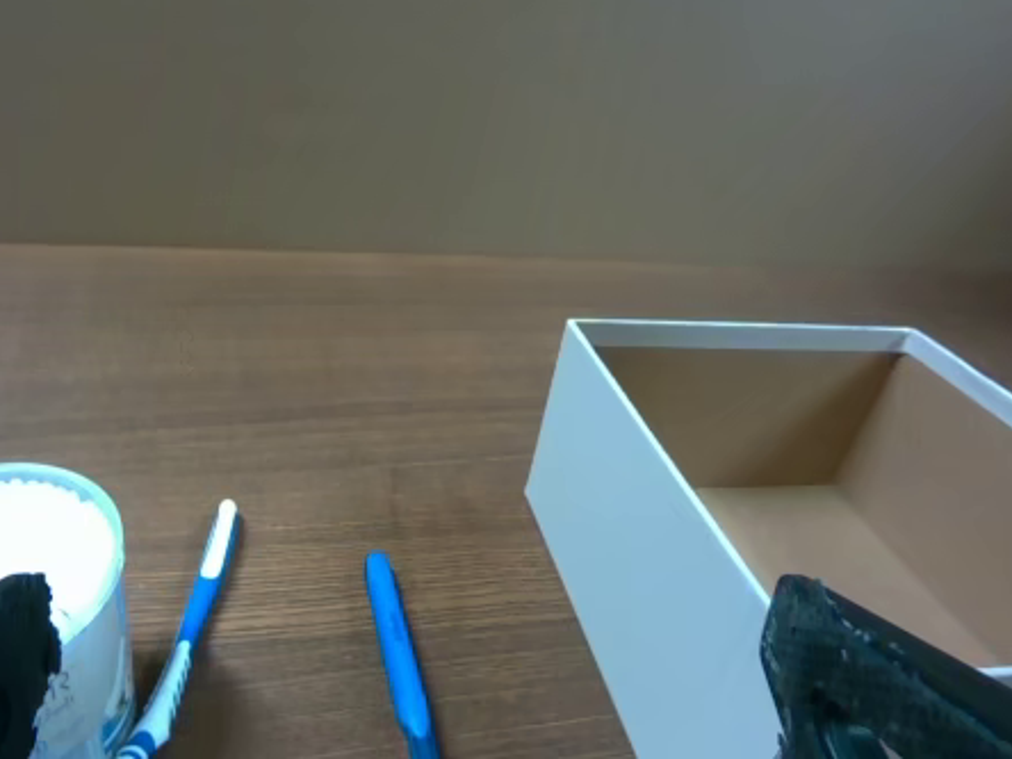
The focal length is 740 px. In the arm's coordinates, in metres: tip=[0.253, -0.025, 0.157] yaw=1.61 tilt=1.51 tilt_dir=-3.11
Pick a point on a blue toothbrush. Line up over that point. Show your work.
Blue toothbrush: pixel (400, 659)
Going straight down, the gripper lands: below the picture
Offset right in the picture ≈ 0.014 m
Offset up in the picture ≈ 0.115 m
Picture right, in the arm's axes = (cos(yaw), sin(yaw)) = (cos(1.61), sin(1.61)) = (-0.039, 0.999)
Picture up, in the arm's axes = (-sin(yaw), cos(yaw)) = (-0.999, -0.039)
Move = offset right × picture right + offset up × picture up = 0.014 × (-0.039, 0.999) + 0.115 × (-0.999, -0.039) = (-0.115, 0.010) m
Goal = tip + move = (0.253, -0.025) + (-0.115, 0.010) = (0.138, -0.015) m
Distance to move = √((-0.115)² + 0.010²) = 0.115 m
Lined up before moving (within 0.02 m)? 0.115 ≥ 0.02, so no
